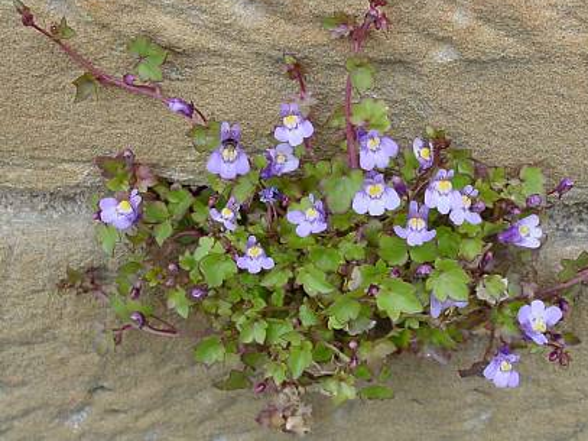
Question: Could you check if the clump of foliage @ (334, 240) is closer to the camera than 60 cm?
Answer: yes

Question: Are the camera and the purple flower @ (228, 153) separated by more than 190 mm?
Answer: yes

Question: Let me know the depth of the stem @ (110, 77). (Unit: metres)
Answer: 0.386 m

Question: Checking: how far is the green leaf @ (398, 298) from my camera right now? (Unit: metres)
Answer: 0.395 m

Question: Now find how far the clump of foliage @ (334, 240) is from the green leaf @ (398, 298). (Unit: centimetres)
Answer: 2.3 cm

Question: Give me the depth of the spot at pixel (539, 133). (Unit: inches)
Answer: 15.8 in

